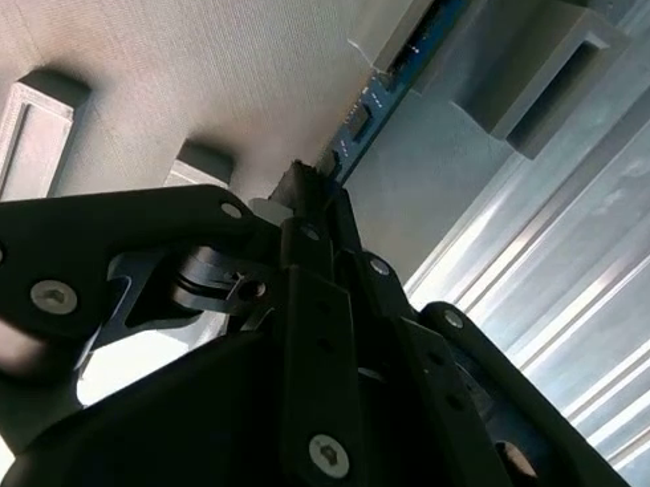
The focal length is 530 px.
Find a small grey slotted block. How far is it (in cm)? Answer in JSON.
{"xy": [552, 68], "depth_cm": 12.5}
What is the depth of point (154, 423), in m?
0.067
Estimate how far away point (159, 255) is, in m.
0.102
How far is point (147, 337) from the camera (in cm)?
20.8
